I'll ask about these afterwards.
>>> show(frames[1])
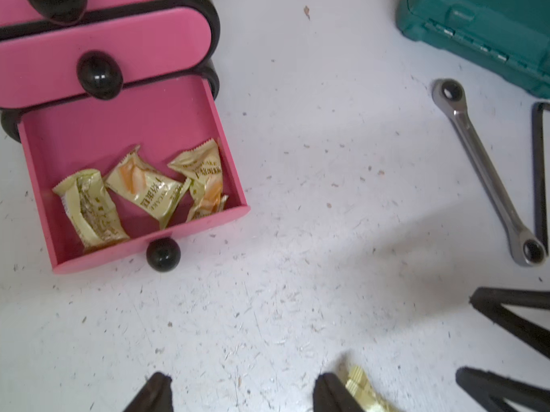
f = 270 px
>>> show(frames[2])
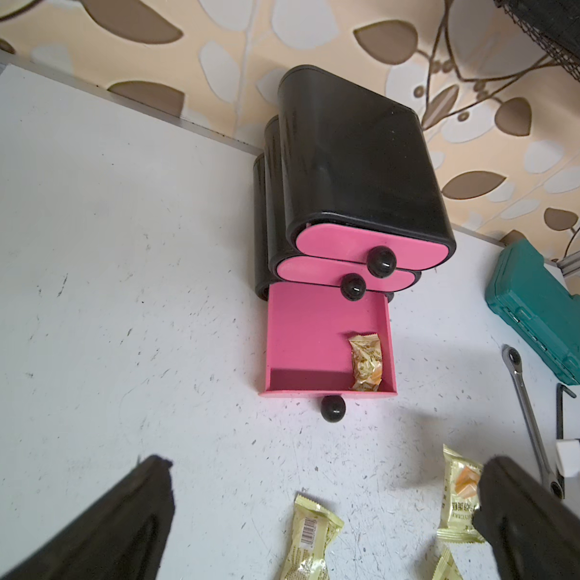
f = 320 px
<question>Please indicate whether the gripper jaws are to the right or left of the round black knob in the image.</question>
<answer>left</answer>
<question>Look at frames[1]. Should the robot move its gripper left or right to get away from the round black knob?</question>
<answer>right</answer>
